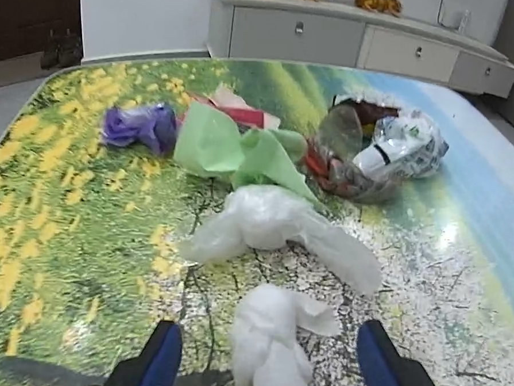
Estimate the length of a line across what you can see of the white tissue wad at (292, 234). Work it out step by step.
Physical size ≈ 8.6 cm
Opposite edges: (209, 219), (369, 249)
Size in the image = √((369 − 209)² + (249 − 219)²) = 163 px
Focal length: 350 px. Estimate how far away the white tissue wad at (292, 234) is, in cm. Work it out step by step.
Distance from the camera = focal length × physical size / size in the image = 350 × 8.6 / 163 = 18.5 cm
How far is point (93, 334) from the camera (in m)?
0.150
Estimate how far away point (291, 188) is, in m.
0.199
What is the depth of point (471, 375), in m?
0.156
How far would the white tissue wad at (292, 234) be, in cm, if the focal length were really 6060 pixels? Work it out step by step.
Distance from the camera = focal length × physical size / size in the image = 6060 × 8.6 / 163 = 319.7 cm
